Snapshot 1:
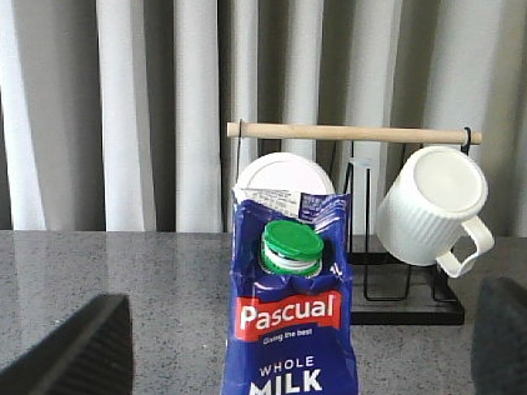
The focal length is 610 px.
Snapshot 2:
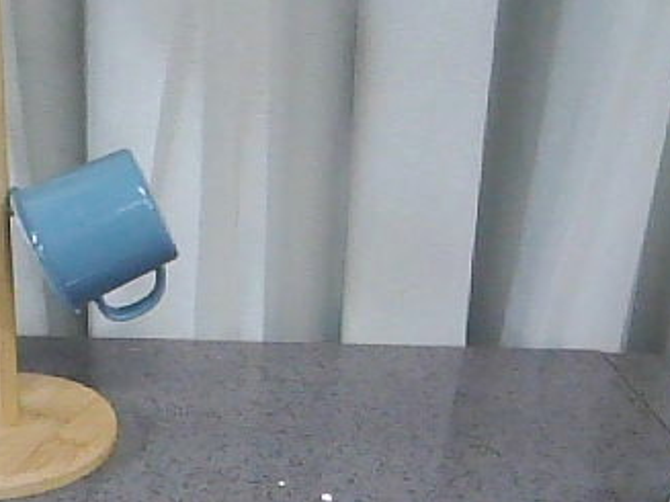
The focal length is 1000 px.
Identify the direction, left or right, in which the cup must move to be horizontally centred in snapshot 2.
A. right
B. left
A.
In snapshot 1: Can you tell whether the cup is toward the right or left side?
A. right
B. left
A.
